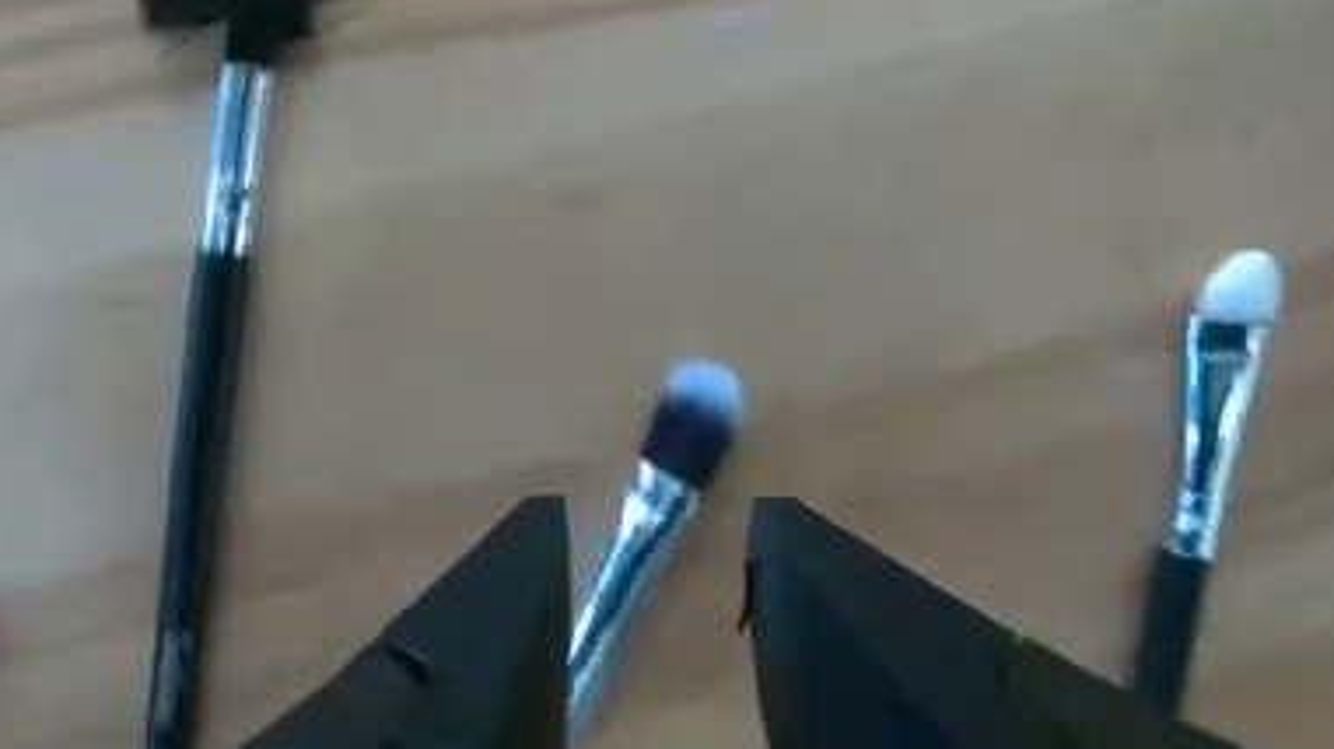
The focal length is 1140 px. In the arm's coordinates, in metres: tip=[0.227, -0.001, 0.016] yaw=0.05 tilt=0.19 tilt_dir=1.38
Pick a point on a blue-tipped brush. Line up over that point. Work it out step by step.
Blue-tipped brush: at (659, 470)
Where the gripper would land: (644, 452)
Error right in the picture ~ 0.002 m
Error up in the picture ~ -0.002 m
Picture right, in the arm's axes = (cos(yaw), sin(yaw)) = (cos(0.05), sin(0.05)) = (0.999, 0.050)
Picture up, in the arm's axes = (-sin(yaw), cos(yaw)) = (-0.050, 0.999)
Move = error right * picture right + error up * picture up = 0.002 * (0.999, 0.050) + (-0.002) * (-0.050, 0.999) = (0.002, -0.002) m
New position = tip + move = (0.227, -0.001) + (0.002, -0.002) = (0.229, -0.003) m
Distance to move = sqrt(0.002**2 + (-0.002)**2) = 0.003 m
Lined up before the move (within 0.02 m)? 0.003 < 0.02, so yes
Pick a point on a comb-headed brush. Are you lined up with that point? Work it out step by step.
Comb-headed brush: at (229, 99)
Where the gripper would land: (644, 452)
Error right in the picture ~ -0.048 m
Error up in the picture ~ 0.042 m
Picture right, in the arm's axes = (cos(yaw), sin(yaw)) = (cos(0.05), sin(0.05)) = (0.999, 0.050)
Picture up, in the arm's axes = (-sin(yaw), cos(yaw)) = (-0.050, 0.999)
Move = error right * picture right + error up * picture up = -0.048 * (0.999, 0.050) + 0.042 * (-0.050, 0.999) = (-0.050, 0.040) m
New position = tip + move = (0.227, -0.001) + (-0.050, 0.040) = (0.177, 0.039) m
Distance to move = sqrt((-0.050)**2 + 0.040**2) = 0.064 m
Lined up (within 0.02 m)? 0.064 >= 0.02, so no
